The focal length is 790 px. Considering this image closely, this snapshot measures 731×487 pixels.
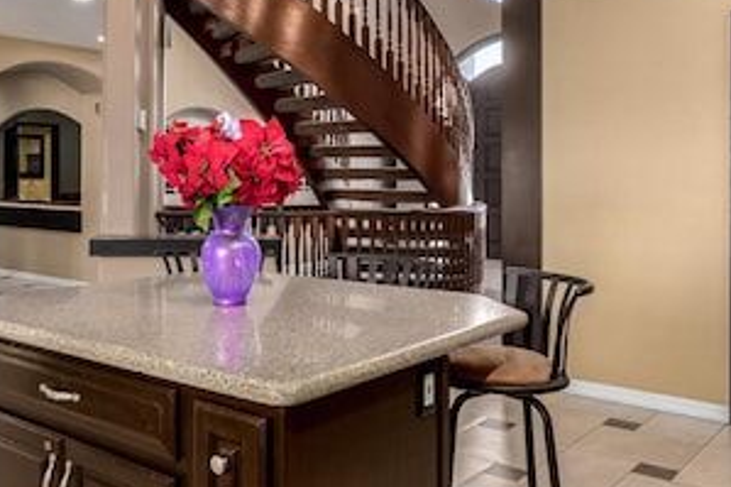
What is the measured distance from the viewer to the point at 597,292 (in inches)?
191

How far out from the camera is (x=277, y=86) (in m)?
6.54

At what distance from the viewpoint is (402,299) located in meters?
2.31

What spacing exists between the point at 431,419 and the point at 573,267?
10.5 feet

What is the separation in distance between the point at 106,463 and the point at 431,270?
185 inches

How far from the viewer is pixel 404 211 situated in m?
6.16

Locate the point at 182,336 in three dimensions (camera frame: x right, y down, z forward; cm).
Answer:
(-41, 20, 173)

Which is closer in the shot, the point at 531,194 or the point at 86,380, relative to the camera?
the point at 86,380

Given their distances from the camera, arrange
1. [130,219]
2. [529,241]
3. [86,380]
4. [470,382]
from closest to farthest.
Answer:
[86,380]
[470,382]
[130,219]
[529,241]

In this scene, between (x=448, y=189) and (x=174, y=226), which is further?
(x=448, y=189)

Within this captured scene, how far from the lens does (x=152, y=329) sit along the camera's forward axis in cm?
179

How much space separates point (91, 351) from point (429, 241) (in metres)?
4.74

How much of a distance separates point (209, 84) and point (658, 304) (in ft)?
14.6

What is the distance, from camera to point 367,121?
623cm

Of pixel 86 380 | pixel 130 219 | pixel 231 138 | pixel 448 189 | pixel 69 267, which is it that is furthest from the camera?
pixel 69 267

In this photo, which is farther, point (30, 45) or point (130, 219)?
point (30, 45)

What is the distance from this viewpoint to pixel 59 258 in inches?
345

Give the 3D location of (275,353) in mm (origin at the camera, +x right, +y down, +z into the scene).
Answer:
(-186, 218, 1607)

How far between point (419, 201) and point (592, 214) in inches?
95.6

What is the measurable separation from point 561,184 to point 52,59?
5.06 m

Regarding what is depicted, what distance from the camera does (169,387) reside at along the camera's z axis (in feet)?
5.05

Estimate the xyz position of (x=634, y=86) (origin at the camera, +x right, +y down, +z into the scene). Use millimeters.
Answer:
(1437, -876, 4672)

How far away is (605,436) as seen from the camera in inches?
167
